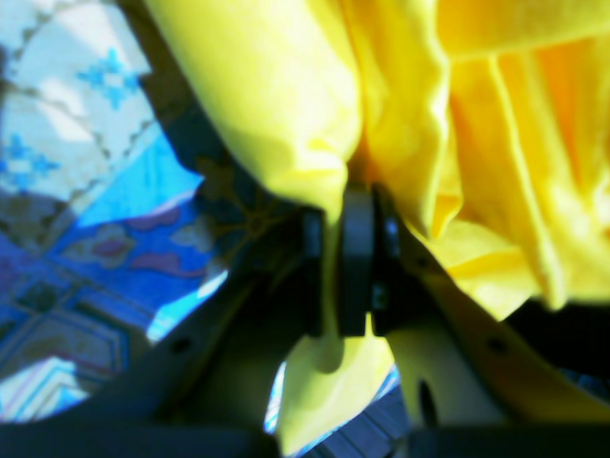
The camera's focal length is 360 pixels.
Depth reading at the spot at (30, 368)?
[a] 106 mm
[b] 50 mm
a
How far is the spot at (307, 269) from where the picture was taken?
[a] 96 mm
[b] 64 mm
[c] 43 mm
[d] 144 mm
a
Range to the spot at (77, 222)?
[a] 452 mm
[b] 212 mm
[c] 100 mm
c
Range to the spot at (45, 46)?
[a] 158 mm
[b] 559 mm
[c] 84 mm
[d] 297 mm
c
